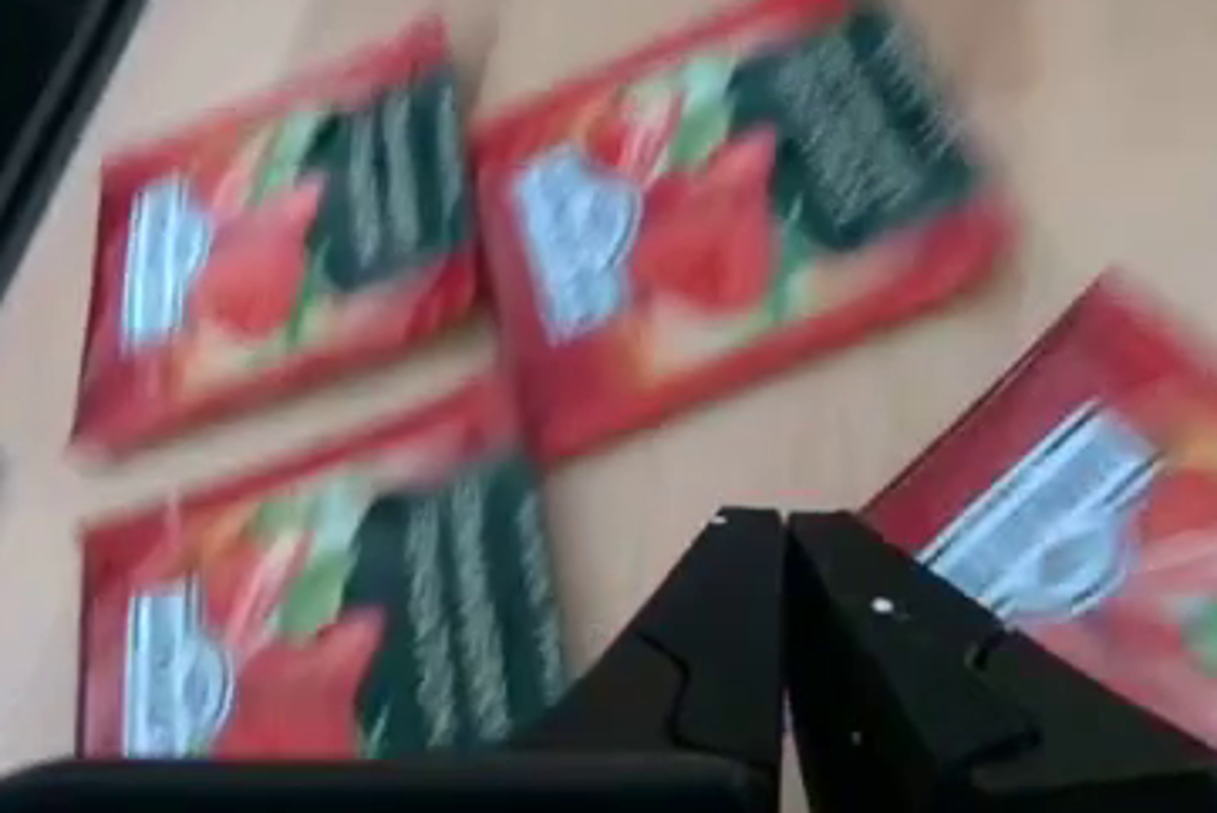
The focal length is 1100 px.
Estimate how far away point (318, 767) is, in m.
0.036
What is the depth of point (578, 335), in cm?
15.9
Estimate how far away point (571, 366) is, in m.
0.157
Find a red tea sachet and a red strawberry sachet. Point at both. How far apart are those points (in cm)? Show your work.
Red tea sachet: at (318, 605), depth ≈ 14.9 cm
Red strawberry sachet: at (288, 258), depth ≈ 18.1 cm
Gap across the image ≈ 5.2 cm
Depth gap = 18.1 − 14.9 = 3.2 cm
Distance = √(gap across the image² + depth gap²) = √(5.2² + 3.2²) = 6.1 cm
